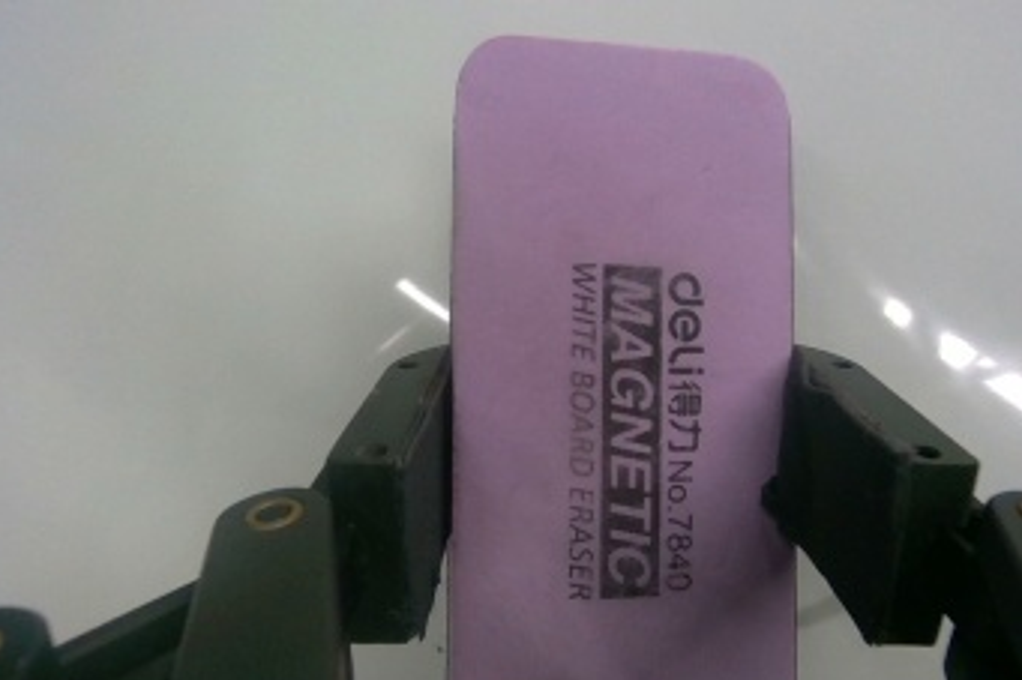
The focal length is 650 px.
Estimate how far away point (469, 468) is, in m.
0.085
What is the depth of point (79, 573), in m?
0.195
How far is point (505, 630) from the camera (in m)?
0.086
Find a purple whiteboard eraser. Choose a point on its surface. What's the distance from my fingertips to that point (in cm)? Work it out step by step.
Where the fingertips would meet: at (610, 396), depth ≈ 11.2 cm
Purple whiteboard eraser: at (624, 289), depth ≈ 9.0 cm
Forward = object depth - fingertip depth = 9.0 - 11.2 = -2.2 cm
Right of the fingertips ≈ 0.0 cm
Down from the fingertips ≈ -1.6 cm
Total distance = √(forward² + right² + down²) = √((-2.2)² + 0.0² + (-1.6)²) = 2.7 cm
